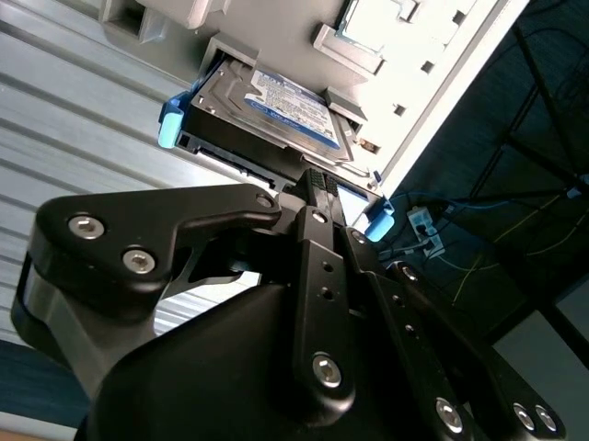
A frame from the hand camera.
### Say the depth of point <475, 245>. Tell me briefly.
Maybe 137.6 centimetres.

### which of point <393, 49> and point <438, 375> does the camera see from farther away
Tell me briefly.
Point <393, 49> sits farther back.

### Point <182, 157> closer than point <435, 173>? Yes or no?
Yes.

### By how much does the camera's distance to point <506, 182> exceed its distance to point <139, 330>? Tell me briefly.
Looks like 118.0 centimetres.

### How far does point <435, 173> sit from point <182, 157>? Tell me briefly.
Approximately 108.4 centimetres.

